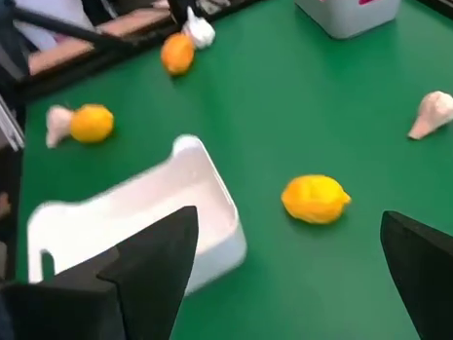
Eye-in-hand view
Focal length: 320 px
To drag the yellow lemon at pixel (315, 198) away from the garlic bulb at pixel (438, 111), should I pull it rightward in the picture? no
Pulling the garlic bulb to centre it in the picture: is the trailing edge its right or left side? right
Which way does the yellow lemon travel if it's shoved inward, toward the photo's middle, right or left? left
